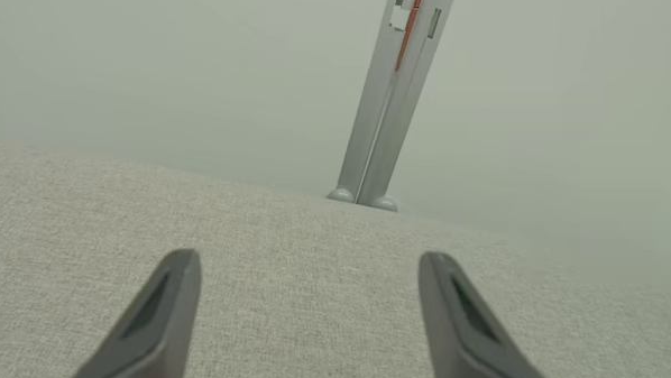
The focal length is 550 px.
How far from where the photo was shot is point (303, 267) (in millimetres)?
348

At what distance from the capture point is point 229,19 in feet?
2.26

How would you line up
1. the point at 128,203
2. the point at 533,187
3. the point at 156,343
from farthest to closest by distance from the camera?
the point at 533,187, the point at 128,203, the point at 156,343

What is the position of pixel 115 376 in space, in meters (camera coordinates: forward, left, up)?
(0.071, 0.030, -0.026)

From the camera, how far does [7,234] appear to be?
1.019 ft

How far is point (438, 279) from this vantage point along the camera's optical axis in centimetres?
9.6

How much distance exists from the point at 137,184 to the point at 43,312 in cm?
16.4

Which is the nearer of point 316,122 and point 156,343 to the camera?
point 156,343

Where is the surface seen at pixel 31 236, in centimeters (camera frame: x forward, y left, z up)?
(31.5, 18.4, -2.8)

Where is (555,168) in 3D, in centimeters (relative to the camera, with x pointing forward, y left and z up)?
(79.6, -30.9, 2.7)

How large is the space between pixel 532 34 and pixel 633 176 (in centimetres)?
26.6

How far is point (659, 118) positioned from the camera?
772 mm

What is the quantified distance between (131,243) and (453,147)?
54.0 centimetres

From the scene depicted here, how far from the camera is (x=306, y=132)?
2.481 ft

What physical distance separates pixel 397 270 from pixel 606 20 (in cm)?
51.6

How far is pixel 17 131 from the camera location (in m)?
0.73

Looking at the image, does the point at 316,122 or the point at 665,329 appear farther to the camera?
the point at 316,122

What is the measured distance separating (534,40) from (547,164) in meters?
0.17

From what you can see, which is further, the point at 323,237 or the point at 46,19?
the point at 46,19

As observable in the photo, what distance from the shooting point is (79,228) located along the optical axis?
13.09 inches

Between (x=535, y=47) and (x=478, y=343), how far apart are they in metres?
0.71

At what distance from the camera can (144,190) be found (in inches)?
15.73

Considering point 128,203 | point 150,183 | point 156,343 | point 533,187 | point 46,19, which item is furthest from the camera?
point 533,187
